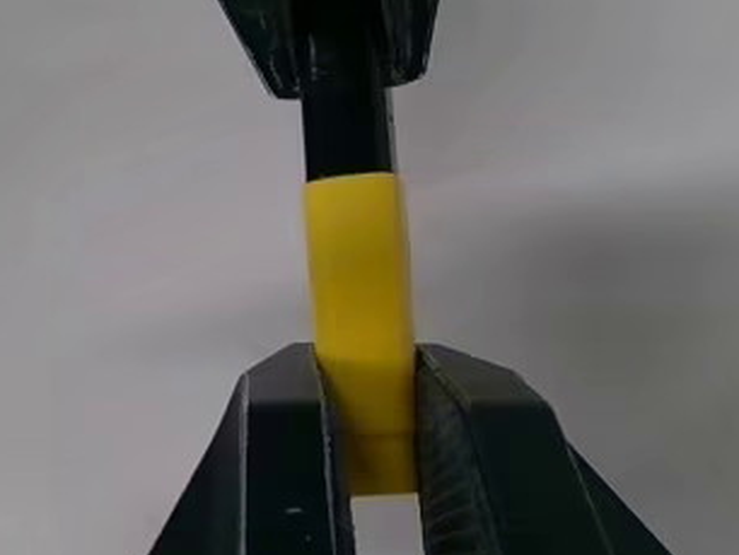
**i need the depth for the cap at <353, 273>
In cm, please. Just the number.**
9.3

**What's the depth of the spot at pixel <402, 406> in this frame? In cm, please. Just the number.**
9.4

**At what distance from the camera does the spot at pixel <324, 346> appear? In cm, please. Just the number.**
9.3

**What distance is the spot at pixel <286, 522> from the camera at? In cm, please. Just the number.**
6.6

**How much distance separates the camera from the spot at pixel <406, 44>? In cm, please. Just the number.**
10.4

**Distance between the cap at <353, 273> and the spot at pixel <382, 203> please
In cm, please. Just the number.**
0.7

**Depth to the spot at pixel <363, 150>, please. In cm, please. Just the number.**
9.8

